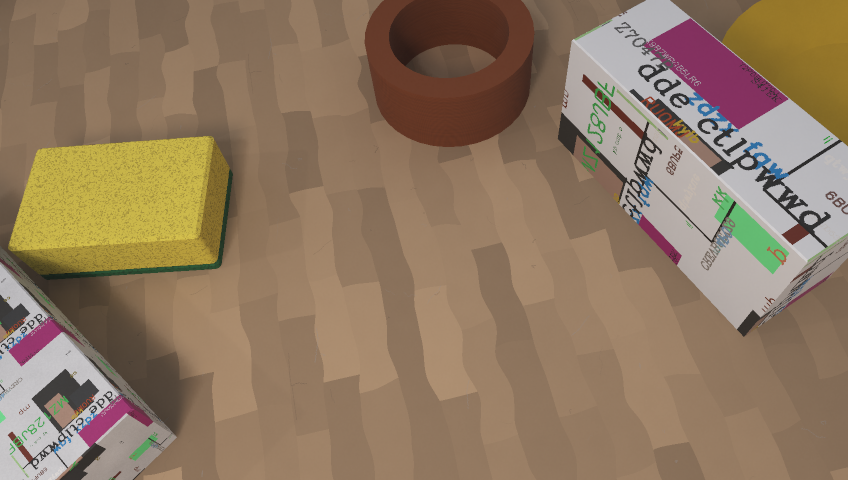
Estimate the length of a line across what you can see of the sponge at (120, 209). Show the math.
True size ≈ 8.0 cm
Endpoints: (116, 143), (124, 274)
Size in pixels = √((124 − 116)² + (274 − 143)²) = 131 px
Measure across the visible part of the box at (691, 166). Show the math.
True size ≈ 10.4 cm
Endpoints: (634, 220), (776, 88)
Size in pixels = √((776 − 634)² + (220 − 88)²) = 194 px
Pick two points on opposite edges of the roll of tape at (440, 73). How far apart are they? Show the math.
True size ≈ 9.9 cm
Endpoints: (371, 73), (530, 73)
Size in pixels = 530 − 371 = 159 px
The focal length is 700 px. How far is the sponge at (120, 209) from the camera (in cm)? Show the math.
Distance = focal length × true size / size in pixels = 700 × 8.0 / 131 = 42.7 cm
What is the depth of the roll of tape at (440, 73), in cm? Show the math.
Distance = focal length × true size / size in pixels = 700 × 9.9 / 159 = 43.6 cm
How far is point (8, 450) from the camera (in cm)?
32.4
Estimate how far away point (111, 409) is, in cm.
33.0
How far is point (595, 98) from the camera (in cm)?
38.8
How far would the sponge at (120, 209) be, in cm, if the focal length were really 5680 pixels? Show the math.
Distance = focal length × true size / size in pixels = 5680 × 8.0 / 131 = 346.9 cm
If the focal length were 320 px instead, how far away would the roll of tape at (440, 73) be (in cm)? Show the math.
Distance = focal length × true size / size in pixels = 320 × 9.9 / 159 = 19.9 cm
